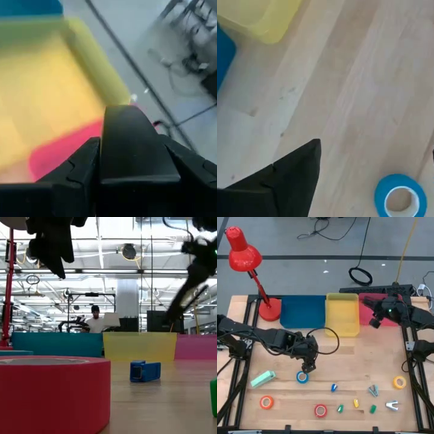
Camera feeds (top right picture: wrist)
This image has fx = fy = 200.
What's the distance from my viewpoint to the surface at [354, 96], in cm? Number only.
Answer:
26.6
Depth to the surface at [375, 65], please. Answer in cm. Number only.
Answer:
26.7
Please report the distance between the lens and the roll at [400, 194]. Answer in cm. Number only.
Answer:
24.2
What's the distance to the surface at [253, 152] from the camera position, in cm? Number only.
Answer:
27.6
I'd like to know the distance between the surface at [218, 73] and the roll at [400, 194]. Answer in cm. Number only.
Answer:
28.6
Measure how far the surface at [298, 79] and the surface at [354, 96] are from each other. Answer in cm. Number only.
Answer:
8.0
